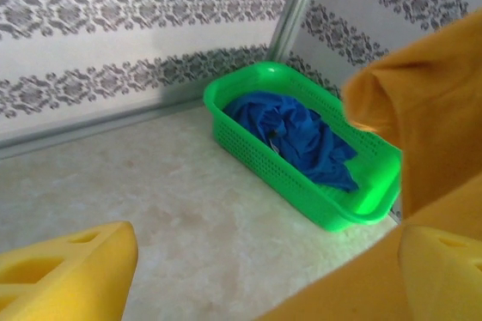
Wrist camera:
Prompt: Give the depth of the green basket at (254, 145) relative to the camera. In mm, please.
Response: about 550 millimeters

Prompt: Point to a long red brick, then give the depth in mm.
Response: not in this picture

Prompt: Give a pixel on a dark blue garment, and its distance along the optical axis in mm.
Response: (291, 136), 630 millimeters

